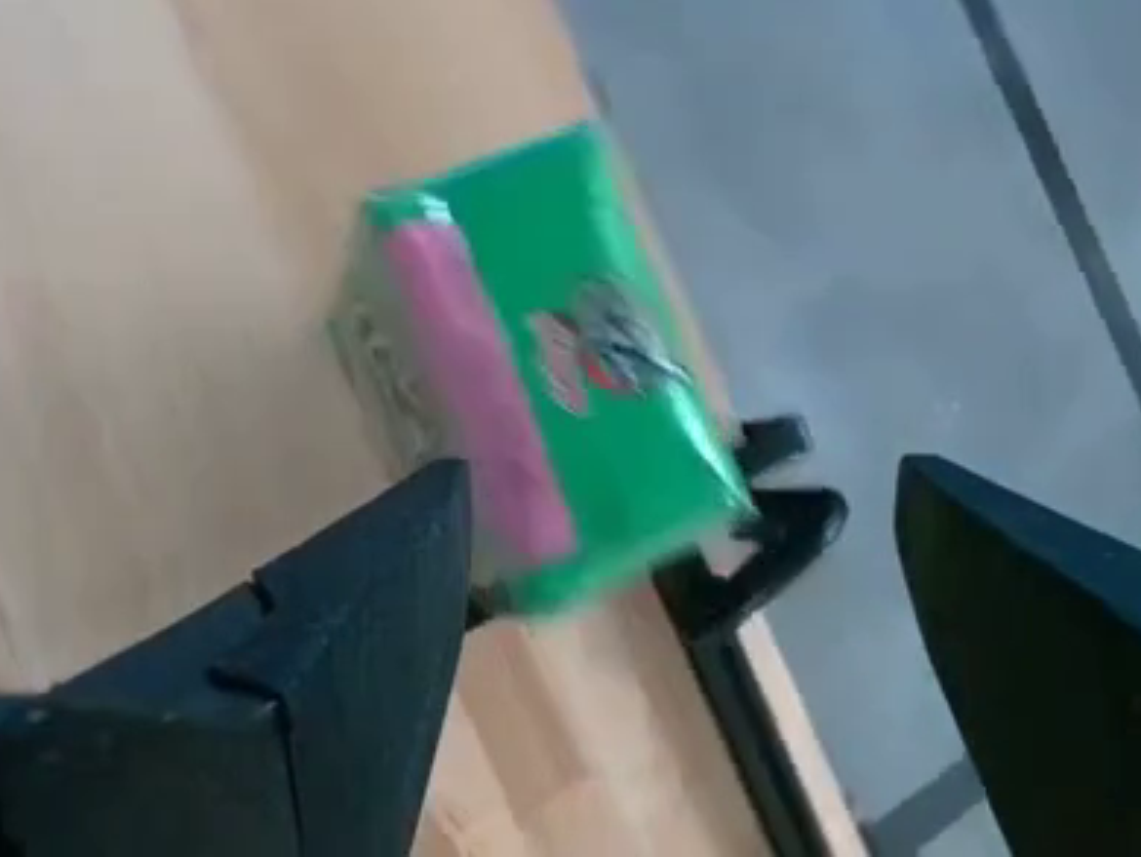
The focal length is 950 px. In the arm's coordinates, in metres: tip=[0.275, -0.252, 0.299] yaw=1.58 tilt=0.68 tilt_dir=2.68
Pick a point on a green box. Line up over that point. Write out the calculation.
Green box: pixel (528, 375)
Spot straight below the gripper: (593, 508)
Gap right in the image ≈ -0.010 m
Gap up in the image ≈ 0.019 m
Image right, in the arm's axes = (cos(yaw), sin(yaw)) = (cos(1.58), sin(1.58)) = (-0.009, 1.000)
Image up, in the arm's axes = (-sin(yaw), cos(yaw)) = (-1.000, -0.009)
Move = gap right × image right + gap up × image up = -0.010 × (-0.009, 1.000) + 0.019 × (-1.000, -0.009) = (-0.019, -0.010) m
New position = tip + move = (0.275, -0.252) + (-0.019, -0.010) = (0.256, -0.262) m
Distance to move = √((-0.019)² + (-0.010)²) = 0.021 m
Lined up to begin with (within 0.02 m)? 0.021 ≥ 0.02, so no
